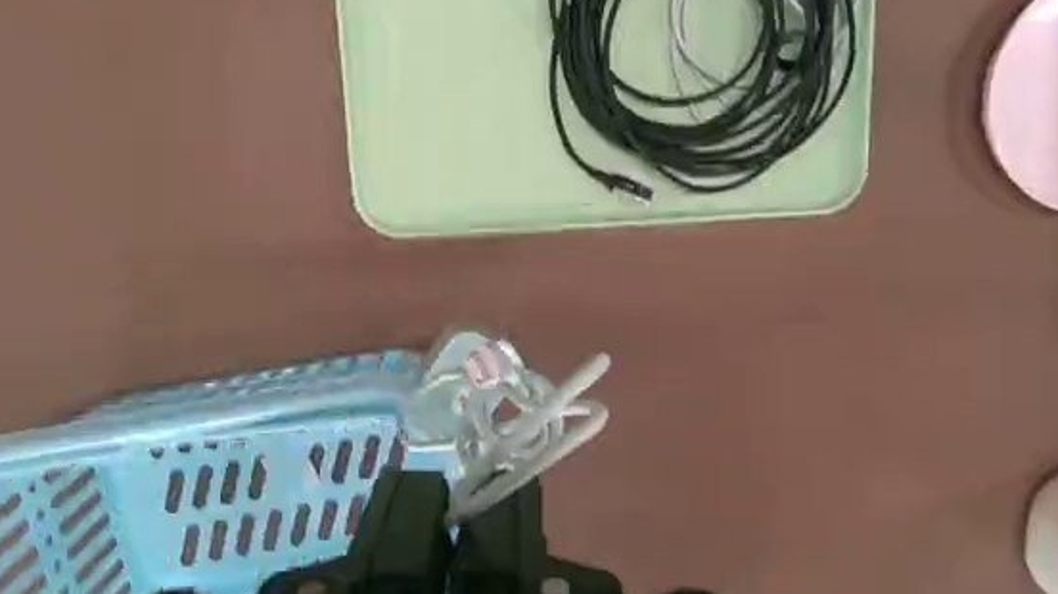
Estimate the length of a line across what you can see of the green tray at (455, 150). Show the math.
True span ≈ 38.1 cm
Edge pixels: (340, 39), (873, 23)
Span in pixels = sqrt((873 - 340)^2 + (39 - 23)^2) = 533 px
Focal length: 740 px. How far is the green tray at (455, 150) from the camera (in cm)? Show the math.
Distance = focal length * true span / span in pixels = 740 * 38.1 / 533 = 52.9 cm
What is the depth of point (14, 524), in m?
0.46
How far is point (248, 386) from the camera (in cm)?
50.7
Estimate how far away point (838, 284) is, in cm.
57.5
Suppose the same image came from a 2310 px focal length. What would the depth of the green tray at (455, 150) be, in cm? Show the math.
Distance = focal length * true span / span in pixels = 2310 * 38.1 / 533 = 165.1 cm
